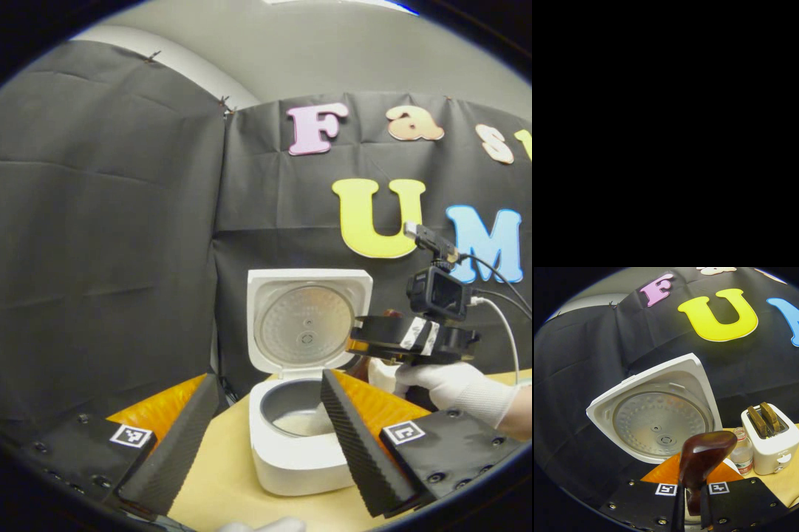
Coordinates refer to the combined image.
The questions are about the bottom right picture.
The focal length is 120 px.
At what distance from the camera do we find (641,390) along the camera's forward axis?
0.175 metres

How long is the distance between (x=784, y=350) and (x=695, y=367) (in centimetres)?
46.2

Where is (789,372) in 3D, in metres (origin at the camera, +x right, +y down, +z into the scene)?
(0.482, -0.134, 0.268)

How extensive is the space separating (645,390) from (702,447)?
134 millimetres

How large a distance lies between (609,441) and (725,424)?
877mm

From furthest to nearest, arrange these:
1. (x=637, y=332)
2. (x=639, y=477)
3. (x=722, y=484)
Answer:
(x=639, y=477) → (x=637, y=332) → (x=722, y=484)

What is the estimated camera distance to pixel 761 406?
25.4 centimetres

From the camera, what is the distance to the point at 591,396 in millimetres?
864

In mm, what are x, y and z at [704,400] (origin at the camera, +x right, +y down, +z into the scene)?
(56, 3, 171)

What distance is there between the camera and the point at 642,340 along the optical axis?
59.1 centimetres

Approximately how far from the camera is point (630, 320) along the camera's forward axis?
574 mm

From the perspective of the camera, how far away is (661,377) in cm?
16.0

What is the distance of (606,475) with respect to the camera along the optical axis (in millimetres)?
634

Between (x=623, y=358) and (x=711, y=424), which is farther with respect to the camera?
(x=623, y=358)

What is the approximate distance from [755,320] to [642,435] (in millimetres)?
588

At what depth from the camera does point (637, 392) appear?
0.579ft

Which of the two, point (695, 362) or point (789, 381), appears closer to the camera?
point (695, 362)
